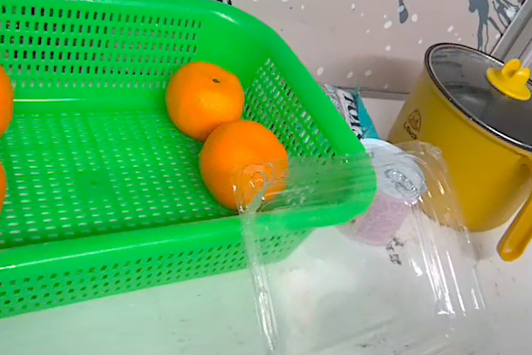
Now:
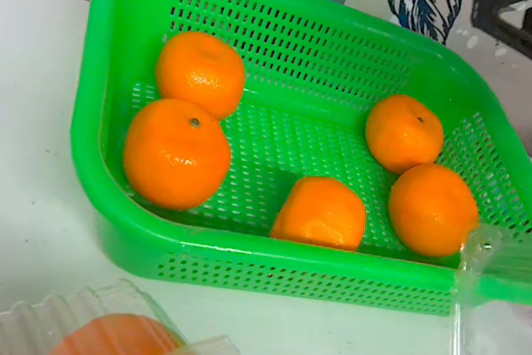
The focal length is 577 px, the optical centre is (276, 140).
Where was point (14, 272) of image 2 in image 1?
out of view
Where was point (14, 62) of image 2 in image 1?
out of view
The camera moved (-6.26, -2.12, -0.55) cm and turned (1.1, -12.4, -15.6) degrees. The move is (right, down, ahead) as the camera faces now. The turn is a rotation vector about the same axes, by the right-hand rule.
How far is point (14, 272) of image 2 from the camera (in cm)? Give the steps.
Same point in image 1: out of view, so can't triangulate
Depth by eye ≈ 35.0 cm
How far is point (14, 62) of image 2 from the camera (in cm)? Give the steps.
Same point in image 1: out of view, so can't triangulate
Depth by eye ≈ 45.4 cm
